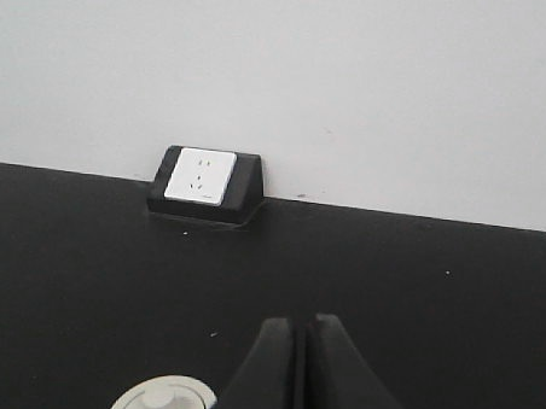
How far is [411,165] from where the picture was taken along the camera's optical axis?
78.6cm

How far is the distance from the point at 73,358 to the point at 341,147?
428 mm

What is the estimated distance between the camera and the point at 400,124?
0.763 metres

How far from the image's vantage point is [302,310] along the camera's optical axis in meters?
0.643

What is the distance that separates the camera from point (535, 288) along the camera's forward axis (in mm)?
654

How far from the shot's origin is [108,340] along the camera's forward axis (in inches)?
24.29

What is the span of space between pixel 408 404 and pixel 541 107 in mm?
393

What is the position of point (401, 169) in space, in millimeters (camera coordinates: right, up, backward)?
(173, 47, -793)

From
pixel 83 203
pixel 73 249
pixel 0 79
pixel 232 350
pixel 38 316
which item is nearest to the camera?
pixel 232 350

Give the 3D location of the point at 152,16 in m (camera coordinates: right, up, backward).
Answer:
(-0.162, 0.254, -0.812)

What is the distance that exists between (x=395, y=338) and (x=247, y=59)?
416mm

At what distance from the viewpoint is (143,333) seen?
62.6 cm

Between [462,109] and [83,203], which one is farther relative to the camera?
[83,203]

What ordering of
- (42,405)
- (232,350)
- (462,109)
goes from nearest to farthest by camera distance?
(42,405)
(232,350)
(462,109)

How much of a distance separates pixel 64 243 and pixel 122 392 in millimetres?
303

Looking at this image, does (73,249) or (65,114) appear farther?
(65,114)

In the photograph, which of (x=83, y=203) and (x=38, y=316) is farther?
(x=83, y=203)

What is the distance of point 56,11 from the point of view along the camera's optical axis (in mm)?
859

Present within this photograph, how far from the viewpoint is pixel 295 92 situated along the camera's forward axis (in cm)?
79.3

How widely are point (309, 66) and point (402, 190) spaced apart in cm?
20.9

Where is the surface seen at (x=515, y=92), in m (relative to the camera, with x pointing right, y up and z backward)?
(0.286, 0.133, -0.695)

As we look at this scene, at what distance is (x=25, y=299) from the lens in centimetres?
68.9

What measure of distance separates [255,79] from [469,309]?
0.407m
